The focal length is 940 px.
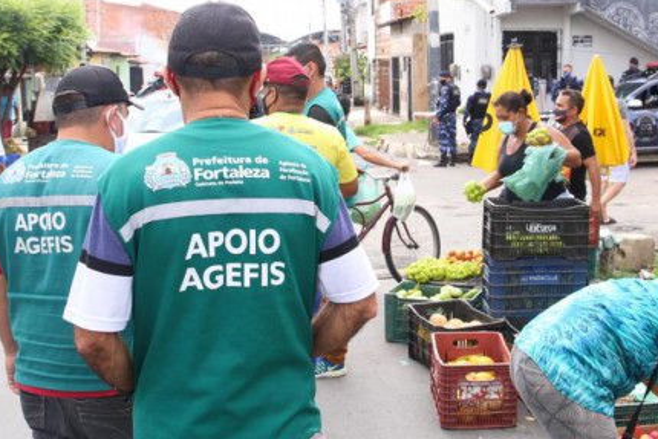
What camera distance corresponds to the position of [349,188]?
6.27 meters

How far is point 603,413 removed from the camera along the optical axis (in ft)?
11.3

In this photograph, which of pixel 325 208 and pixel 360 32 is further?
pixel 360 32

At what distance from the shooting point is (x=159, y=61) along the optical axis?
54440 mm

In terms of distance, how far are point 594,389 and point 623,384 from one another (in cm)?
14

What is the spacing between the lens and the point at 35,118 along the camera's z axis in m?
24.6

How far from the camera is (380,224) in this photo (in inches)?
540

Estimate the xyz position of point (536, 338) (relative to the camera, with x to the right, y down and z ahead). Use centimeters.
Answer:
(82, 47, 365)

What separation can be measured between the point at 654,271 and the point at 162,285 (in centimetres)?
699

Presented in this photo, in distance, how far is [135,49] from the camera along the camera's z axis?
53945mm

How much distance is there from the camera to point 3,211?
3.41 metres

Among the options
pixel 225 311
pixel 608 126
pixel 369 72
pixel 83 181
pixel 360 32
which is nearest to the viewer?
pixel 225 311

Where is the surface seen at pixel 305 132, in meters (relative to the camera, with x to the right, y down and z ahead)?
(-0.14, -0.53, 5.77)

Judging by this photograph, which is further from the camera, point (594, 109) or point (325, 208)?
point (594, 109)

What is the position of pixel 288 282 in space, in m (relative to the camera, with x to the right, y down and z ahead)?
(-0.10, 0.16, 2.39)

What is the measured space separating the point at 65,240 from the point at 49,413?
1.99 ft

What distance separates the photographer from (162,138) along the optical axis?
93.2 inches

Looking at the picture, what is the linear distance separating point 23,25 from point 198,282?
20585mm

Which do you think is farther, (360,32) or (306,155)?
(360,32)

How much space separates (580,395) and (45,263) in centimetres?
198

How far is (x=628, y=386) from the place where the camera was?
11.6 feet

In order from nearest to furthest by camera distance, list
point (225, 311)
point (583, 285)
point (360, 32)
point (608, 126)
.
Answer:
point (225, 311), point (583, 285), point (608, 126), point (360, 32)

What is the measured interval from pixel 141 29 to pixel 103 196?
54.9 meters
